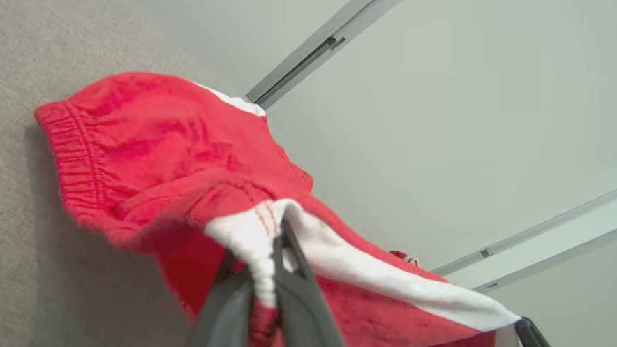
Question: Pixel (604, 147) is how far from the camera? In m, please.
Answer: 1.057

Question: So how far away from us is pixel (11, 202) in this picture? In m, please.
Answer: 0.143

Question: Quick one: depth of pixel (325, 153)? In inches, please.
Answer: 37.2

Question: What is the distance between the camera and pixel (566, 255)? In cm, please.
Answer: 119.2

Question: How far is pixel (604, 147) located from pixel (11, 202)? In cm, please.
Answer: 134.7

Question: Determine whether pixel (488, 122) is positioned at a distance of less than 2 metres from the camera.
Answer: Yep

